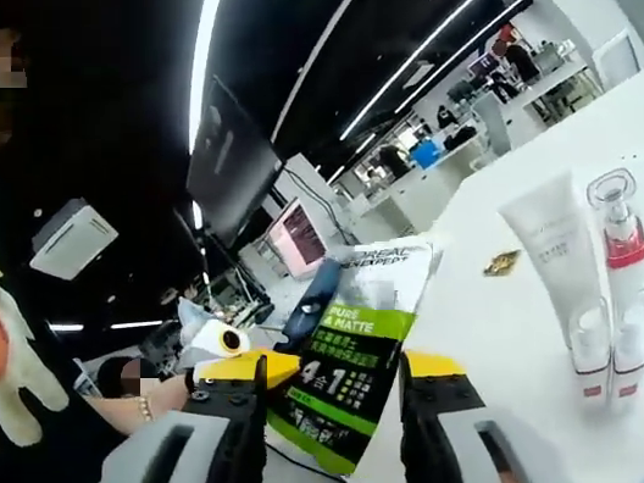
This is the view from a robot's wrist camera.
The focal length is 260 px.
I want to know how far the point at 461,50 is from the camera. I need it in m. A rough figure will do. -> about 3.91m
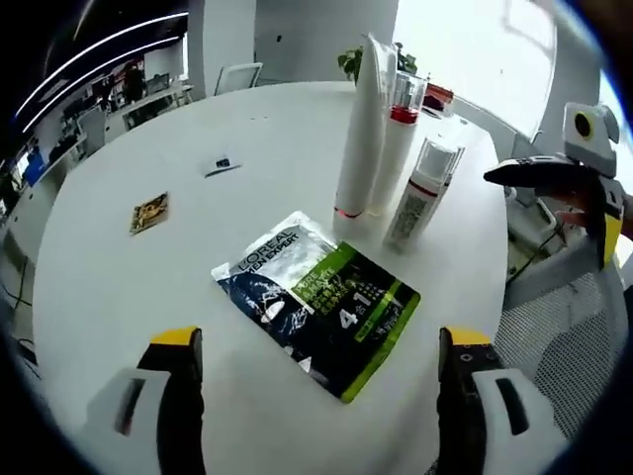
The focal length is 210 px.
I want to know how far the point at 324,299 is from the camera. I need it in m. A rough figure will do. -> about 0.17m
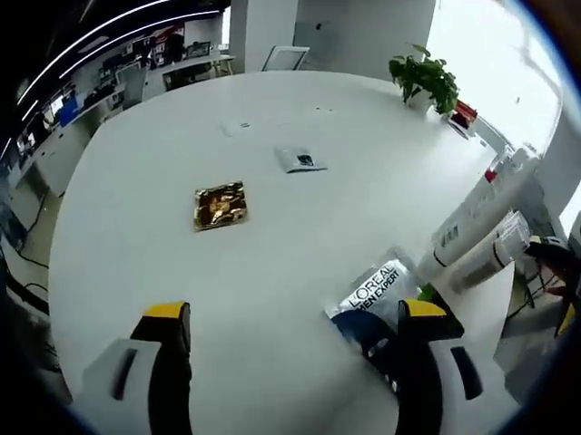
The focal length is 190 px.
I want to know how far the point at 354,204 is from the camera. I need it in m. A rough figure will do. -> about 0.24m
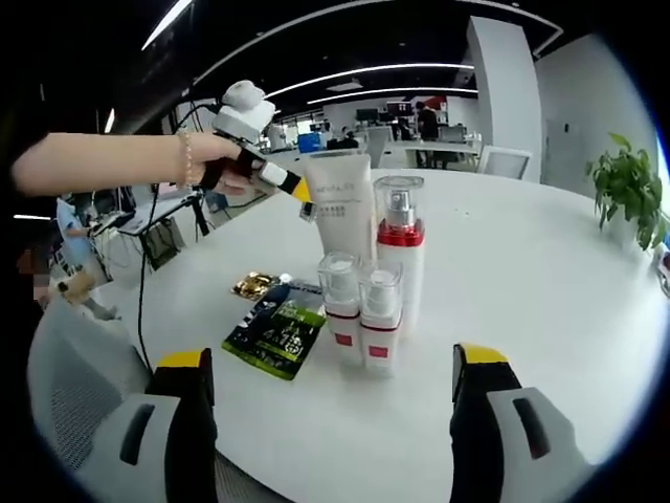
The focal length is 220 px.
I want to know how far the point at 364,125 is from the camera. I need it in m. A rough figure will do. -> about 4.68m
